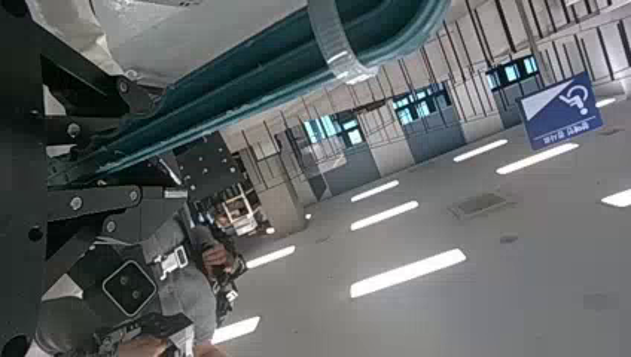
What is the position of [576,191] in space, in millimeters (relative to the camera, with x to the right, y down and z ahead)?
(2875, 99, 3552)

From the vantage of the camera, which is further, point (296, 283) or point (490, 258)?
point (296, 283)

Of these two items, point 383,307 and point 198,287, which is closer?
point 198,287

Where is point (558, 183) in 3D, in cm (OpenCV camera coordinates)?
(293.3, 1.8, 389.4)

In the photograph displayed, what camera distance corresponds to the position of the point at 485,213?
402.9 cm

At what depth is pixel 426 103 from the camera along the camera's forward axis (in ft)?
25.54

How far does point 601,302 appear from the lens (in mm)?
2071

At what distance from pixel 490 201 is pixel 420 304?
83.46 inches

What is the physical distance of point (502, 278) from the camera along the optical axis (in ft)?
8.97

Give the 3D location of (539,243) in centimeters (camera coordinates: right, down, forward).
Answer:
(204.9, 56.5, 295.8)

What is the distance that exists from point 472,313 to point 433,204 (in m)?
2.76

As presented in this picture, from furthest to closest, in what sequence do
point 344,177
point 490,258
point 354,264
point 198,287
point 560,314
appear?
1. point 344,177
2. point 354,264
3. point 490,258
4. point 560,314
5. point 198,287

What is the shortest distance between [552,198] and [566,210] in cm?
39.4

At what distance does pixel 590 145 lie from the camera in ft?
15.03

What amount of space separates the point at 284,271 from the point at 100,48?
4.54 meters

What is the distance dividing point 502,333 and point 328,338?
1.49 m

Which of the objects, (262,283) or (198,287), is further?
(262,283)

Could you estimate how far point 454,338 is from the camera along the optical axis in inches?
92.44

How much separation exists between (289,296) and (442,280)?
6.558 ft

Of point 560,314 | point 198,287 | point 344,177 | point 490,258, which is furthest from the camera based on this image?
point 344,177

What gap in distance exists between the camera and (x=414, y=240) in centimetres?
418.9

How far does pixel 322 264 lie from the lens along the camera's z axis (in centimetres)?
477.9

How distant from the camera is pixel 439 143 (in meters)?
7.93
